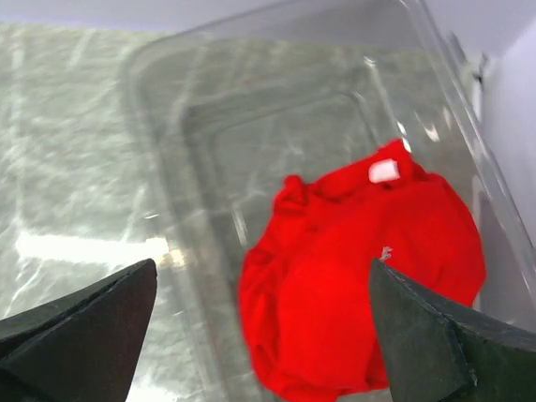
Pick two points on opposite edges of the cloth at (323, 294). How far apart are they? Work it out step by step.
Physical size ≈ 25.8 cm
Opposite edges: (252, 363), (443, 179)
Apparent size = √((443 - 252)² + (363 - 179)²) = 265 px
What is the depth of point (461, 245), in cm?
33.9
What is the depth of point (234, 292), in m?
0.405
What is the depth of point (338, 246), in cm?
32.1
